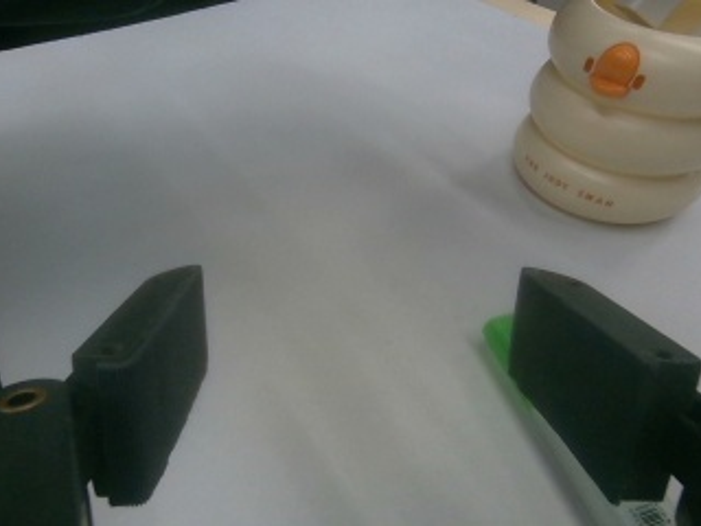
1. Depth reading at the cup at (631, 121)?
about 0.231 meters
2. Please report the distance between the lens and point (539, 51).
about 0.428 meters
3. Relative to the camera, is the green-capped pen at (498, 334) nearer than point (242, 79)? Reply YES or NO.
YES
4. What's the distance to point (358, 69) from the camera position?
about 0.396 meters
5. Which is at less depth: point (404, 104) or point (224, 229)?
point (224, 229)
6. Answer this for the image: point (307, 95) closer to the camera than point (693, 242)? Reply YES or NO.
NO
